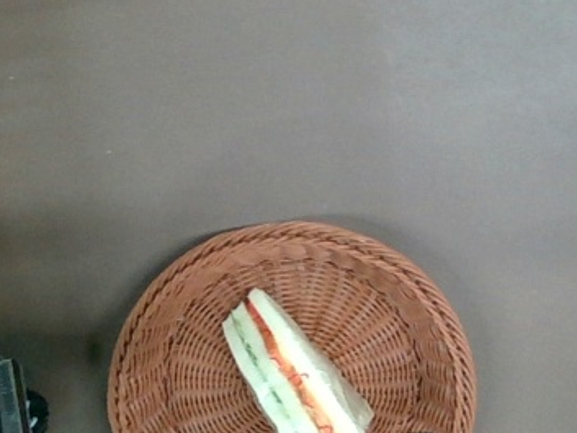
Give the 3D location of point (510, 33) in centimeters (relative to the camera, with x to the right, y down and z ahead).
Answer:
(17.8, -14.7, 50.6)

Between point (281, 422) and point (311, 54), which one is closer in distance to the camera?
point (281, 422)

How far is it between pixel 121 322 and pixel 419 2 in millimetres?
360

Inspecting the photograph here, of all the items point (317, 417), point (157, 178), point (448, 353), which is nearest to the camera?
point (317, 417)

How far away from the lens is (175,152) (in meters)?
0.519

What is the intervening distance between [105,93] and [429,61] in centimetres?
26.0

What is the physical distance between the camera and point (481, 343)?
0.548 metres

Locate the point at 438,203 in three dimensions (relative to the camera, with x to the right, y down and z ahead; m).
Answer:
(0.126, -0.011, 0.528)

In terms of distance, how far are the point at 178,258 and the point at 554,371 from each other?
1.129 ft

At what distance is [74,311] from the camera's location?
54.0 centimetres

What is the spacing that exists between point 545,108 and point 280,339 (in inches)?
11.23

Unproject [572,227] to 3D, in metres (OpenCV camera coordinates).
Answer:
(0.242, 0.010, 0.532)

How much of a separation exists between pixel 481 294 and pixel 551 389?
0.368ft

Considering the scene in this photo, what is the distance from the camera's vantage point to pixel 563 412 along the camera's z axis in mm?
558

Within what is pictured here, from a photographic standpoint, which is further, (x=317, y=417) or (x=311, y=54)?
(x=311, y=54)

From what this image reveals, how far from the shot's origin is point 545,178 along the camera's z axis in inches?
20.68

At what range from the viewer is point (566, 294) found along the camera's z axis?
0.541 m

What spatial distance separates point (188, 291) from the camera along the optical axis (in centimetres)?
50.8

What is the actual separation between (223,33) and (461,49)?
191mm

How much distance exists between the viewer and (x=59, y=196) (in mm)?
524

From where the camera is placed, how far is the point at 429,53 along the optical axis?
0.509 meters

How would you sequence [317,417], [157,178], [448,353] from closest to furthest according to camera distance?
[317,417]
[448,353]
[157,178]
